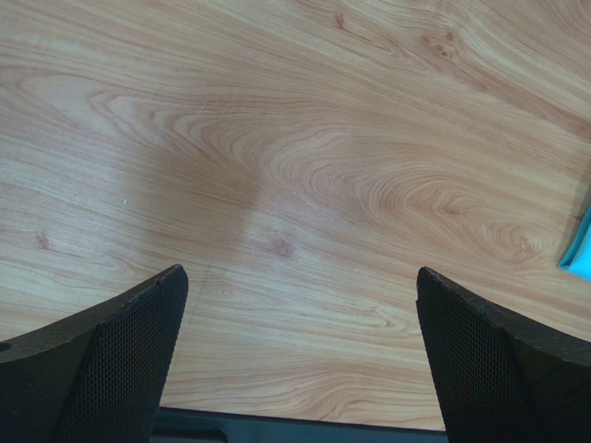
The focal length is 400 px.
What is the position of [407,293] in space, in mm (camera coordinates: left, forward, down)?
(-81, 287, 52)

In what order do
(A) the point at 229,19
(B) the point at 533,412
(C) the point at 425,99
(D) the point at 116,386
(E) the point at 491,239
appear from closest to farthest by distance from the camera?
(B) the point at 533,412 < (D) the point at 116,386 < (A) the point at 229,19 < (C) the point at 425,99 < (E) the point at 491,239

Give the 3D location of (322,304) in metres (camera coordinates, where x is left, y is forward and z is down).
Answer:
(-0.018, 0.269, 0.056)

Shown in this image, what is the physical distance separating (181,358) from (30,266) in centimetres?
9.9

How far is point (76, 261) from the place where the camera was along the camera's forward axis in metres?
0.220

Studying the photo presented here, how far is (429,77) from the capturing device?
0.858ft

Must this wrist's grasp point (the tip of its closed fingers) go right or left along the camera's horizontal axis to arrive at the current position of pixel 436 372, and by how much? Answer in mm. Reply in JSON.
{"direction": "right", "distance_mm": 42}

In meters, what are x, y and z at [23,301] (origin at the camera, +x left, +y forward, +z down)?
(0.147, 0.216, 0.043)

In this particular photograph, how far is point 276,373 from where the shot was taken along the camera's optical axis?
26.8cm

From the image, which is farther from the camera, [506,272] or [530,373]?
[506,272]

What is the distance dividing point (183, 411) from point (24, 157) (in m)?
0.175

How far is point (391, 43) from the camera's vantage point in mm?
250

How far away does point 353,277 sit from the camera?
0.891ft

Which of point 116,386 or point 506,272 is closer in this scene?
point 116,386

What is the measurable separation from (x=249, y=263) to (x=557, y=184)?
9.84 inches

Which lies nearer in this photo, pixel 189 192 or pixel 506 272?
pixel 189 192

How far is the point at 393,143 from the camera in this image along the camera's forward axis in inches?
10.34

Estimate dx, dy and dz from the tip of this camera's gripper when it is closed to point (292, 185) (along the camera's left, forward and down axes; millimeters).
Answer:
(4, 99, -43)

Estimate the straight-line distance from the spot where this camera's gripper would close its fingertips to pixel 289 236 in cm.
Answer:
10.5

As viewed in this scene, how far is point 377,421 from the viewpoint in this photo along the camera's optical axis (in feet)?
0.986

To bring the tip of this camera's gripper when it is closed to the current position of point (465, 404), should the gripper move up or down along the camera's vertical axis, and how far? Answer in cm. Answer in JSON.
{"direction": "down", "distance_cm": 2.8}

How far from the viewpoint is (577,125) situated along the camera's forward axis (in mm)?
305

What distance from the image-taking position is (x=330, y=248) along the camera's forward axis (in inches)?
10.35

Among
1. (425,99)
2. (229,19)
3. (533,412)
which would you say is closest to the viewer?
(533,412)

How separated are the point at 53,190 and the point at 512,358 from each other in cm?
22.0

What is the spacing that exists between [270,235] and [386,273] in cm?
8.9

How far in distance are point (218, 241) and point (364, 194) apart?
99mm
